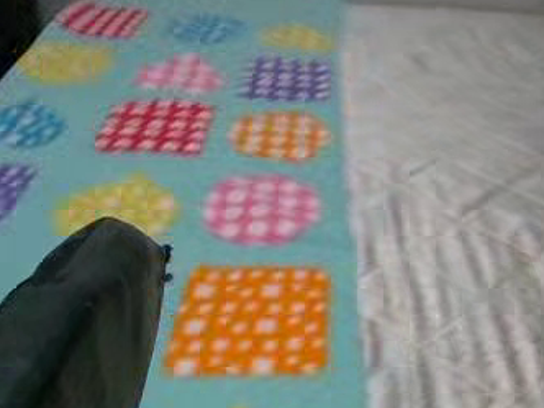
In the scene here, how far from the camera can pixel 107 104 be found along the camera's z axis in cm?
92.4

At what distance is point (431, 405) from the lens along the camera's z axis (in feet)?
1.668

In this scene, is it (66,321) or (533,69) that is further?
(533,69)

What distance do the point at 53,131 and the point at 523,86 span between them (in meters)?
0.683

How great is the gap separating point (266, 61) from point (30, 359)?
1017 millimetres

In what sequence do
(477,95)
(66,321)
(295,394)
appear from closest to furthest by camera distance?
1. (66,321)
2. (295,394)
3. (477,95)

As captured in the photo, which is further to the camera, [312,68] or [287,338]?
[312,68]

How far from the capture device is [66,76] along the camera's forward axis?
98.7cm

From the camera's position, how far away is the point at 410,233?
697 millimetres

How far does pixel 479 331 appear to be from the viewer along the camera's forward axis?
57.4cm

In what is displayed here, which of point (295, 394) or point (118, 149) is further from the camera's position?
point (118, 149)

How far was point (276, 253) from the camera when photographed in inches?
26.28

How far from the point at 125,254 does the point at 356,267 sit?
574mm

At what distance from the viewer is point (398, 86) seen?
1006 mm

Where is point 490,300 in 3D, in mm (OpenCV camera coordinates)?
(204, 90, 607)

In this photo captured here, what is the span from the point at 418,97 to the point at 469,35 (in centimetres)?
30.0

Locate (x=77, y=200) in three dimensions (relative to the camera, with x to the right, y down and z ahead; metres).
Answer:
(-0.207, -0.003, 0.744)

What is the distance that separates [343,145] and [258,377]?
393 millimetres

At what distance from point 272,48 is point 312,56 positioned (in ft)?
0.218

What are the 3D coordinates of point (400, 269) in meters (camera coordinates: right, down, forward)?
(0.127, 0.065, 0.648)

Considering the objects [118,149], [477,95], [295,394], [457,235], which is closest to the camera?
[295,394]

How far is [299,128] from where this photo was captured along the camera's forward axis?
0.881 meters

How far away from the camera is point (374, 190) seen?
764 mm
